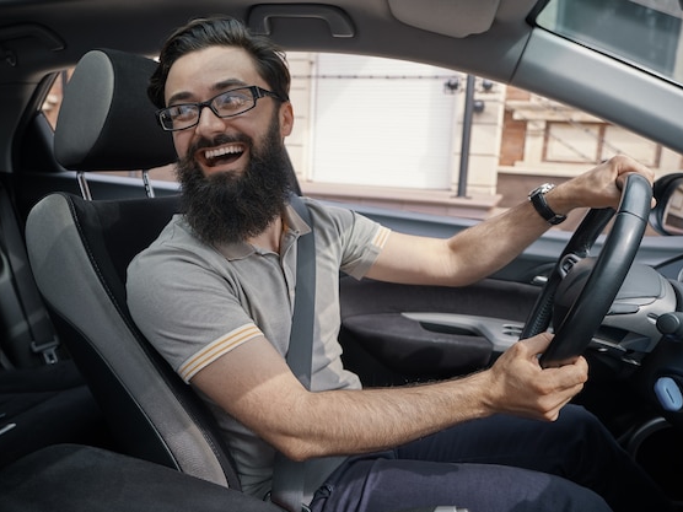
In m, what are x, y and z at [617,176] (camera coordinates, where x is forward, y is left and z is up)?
(1.31, -0.57, 0.17)

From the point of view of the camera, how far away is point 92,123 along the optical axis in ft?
4.61

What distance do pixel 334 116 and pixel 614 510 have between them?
293 inches

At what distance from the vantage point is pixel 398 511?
1.04 metres

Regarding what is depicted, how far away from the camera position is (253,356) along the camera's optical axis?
111 cm

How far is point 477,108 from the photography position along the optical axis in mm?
7343

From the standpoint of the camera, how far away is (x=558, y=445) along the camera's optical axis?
143cm

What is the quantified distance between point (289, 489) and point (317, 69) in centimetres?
731

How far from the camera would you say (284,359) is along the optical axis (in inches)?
50.0

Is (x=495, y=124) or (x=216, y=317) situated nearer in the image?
(x=216, y=317)

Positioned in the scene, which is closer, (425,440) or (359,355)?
(425,440)

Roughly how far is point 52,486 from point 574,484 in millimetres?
946

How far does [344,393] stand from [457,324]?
3.71 ft

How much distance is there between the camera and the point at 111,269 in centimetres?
129

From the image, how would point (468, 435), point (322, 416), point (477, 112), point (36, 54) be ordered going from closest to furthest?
point (322, 416), point (468, 435), point (36, 54), point (477, 112)

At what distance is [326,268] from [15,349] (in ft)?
5.05

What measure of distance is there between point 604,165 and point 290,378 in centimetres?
81

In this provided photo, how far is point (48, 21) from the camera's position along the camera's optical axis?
1.89 m

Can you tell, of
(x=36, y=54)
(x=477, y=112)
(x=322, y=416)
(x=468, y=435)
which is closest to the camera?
(x=322, y=416)

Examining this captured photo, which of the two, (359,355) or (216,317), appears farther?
(359,355)

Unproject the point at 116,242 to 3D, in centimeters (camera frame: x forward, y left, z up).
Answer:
(137, 48, 3)

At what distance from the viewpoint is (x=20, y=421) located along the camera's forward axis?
177cm

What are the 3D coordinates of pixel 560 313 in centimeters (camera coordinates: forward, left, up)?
(117, -41, -11)
